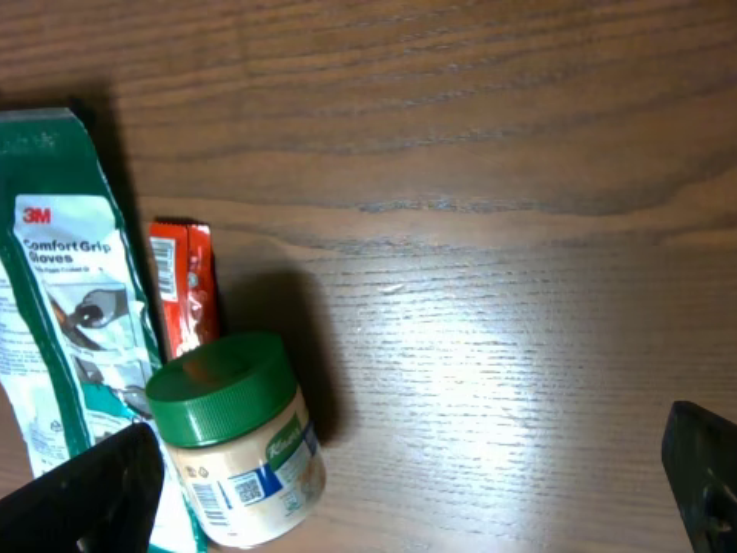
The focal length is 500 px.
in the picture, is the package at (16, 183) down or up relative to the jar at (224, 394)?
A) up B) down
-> A
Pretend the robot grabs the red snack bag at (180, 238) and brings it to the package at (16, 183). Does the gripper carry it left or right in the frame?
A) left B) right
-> A
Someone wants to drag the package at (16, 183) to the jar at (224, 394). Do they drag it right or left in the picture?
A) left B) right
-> B
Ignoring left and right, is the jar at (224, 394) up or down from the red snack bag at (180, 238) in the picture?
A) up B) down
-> B
